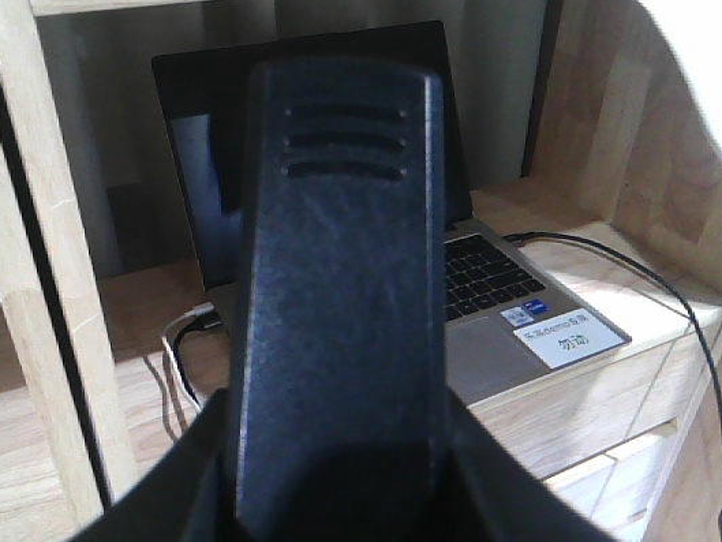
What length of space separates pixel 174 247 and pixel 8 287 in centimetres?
45.0

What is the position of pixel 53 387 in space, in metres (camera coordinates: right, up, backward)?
(-0.154, -0.058, -0.336)

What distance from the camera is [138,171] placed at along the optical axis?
27.11 inches

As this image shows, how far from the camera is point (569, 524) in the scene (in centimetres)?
7.1

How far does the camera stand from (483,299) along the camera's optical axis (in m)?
0.625

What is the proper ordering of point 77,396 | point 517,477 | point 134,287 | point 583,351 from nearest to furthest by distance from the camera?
point 517,477
point 77,396
point 583,351
point 134,287

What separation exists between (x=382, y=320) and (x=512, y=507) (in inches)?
1.11

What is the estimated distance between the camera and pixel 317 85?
0.323ft

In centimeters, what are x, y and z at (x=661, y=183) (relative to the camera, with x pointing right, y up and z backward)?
(30.3, 8.8, -69.8)

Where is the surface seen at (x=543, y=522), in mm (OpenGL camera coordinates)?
(19, -26, -71)

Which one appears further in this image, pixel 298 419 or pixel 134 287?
pixel 134 287

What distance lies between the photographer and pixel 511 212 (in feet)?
2.585

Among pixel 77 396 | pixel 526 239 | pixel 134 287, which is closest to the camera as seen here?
pixel 77 396

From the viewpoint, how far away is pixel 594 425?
2.151 feet

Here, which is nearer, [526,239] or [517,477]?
[517,477]

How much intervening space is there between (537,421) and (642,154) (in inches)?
12.07

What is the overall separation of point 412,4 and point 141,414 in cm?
52.6

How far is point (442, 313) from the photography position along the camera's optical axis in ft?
0.311

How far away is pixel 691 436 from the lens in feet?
2.529

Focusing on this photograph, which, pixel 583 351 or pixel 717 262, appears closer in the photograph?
pixel 583 351

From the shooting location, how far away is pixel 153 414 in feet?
1.669

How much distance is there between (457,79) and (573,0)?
157 millimetres
